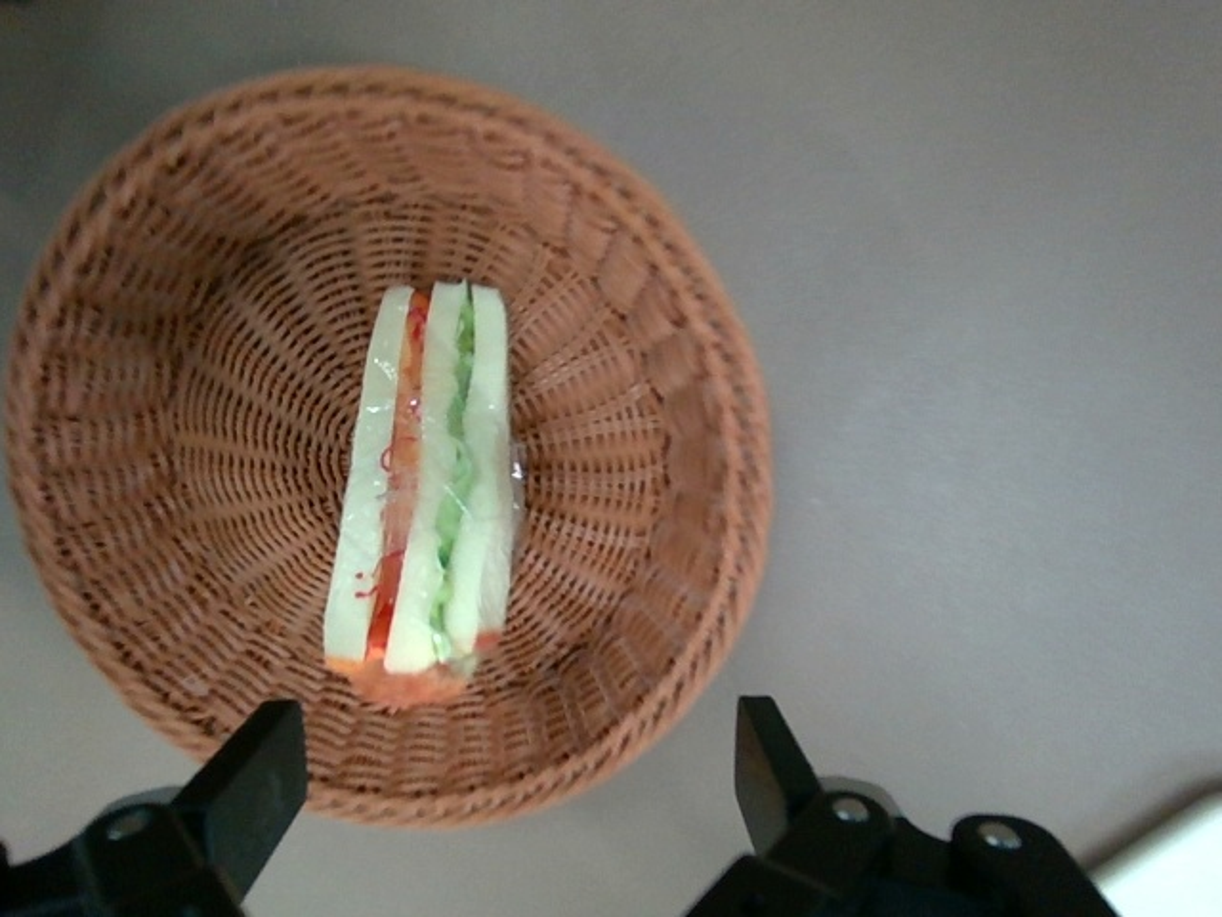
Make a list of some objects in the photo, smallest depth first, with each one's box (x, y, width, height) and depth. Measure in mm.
- wrapped sandwich: [325, 283, 191, 426]; 218 mm
- brown wicker basket: [8, 69, 763, 756]; 312 mm

